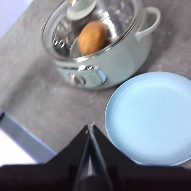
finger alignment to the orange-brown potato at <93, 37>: Right by 0.8 centimeters; up by 4.4 centimeters
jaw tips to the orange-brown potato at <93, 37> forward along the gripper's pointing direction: 33.2 centimeters
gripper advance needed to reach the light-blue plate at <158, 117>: 21.4 centimeters
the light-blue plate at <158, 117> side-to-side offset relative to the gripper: Right by 14.2 centimeters
